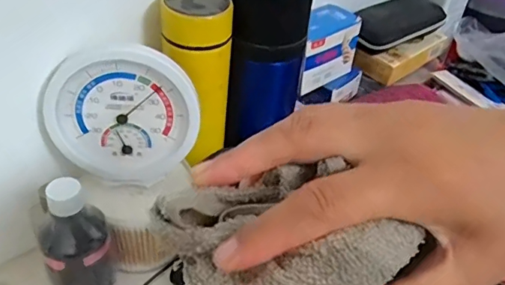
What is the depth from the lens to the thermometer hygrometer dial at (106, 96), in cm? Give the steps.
Opposite edges: (42, 114), (199, 114)
True span across the line of sight ≈ 13.8 cm
Apparent span = 199 - 42 = 157 px
Focal length ≈ 490 px
Depth = focal length * true span / apparent span = 490 * 13.8 / 157 = 43.1 cm
